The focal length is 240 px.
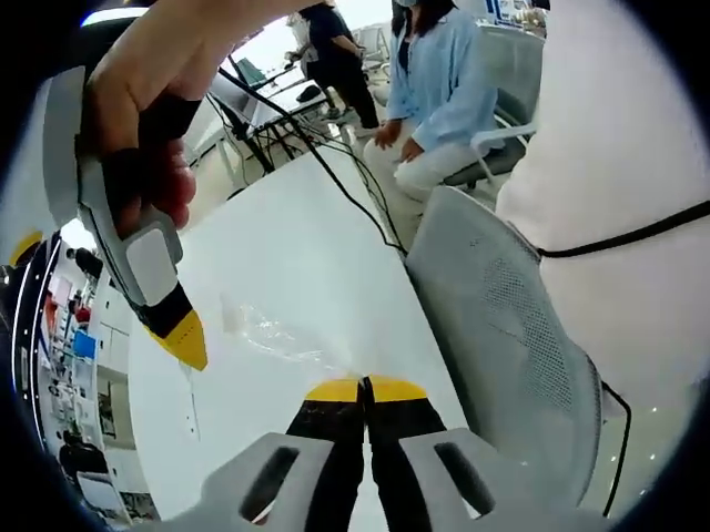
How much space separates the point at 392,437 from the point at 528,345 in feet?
0.737

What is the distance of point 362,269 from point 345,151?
37.6 centimetres

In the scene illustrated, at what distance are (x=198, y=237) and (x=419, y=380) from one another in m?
0.796

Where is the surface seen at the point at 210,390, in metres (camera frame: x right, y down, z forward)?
(-0.338, 0.280, 0.390)

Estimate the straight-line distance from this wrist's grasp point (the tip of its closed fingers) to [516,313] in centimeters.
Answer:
19.2

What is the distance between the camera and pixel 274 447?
1.81 inches

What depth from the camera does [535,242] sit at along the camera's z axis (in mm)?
177

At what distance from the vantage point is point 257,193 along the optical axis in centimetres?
64.6

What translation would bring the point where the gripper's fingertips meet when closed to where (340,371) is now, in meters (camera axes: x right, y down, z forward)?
(-0.031, 0.116, 0.217)

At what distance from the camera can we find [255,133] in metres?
0.594

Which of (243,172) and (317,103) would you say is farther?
(243,172)

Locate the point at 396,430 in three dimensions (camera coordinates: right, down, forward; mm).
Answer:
(11, 52, 60)

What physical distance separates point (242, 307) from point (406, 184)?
0.674m

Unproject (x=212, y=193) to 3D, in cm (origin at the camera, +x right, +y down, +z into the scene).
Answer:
(-189.8, -92.7, 245.6)

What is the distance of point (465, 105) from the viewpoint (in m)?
0.596

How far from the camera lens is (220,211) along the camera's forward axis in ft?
2.261

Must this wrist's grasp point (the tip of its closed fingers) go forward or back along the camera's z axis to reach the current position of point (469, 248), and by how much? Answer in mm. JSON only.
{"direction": "forward", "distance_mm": 131}

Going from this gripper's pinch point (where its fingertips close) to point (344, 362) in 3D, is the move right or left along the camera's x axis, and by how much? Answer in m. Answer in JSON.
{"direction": "left", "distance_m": 0.024}

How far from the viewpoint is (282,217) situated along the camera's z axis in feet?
1.798

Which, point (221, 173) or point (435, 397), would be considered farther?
point (221, 173)

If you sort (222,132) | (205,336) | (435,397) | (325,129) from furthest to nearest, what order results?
(325,129) → (222,132) → (205,336) → (435,397)

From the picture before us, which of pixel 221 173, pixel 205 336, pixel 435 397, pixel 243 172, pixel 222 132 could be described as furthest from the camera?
pixel 221 173

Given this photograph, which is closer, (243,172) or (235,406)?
(235,406)

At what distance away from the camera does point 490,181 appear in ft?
2.468

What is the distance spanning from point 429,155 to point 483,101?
0.975ft

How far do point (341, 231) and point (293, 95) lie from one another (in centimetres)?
59.6

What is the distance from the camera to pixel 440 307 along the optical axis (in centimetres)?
32.9
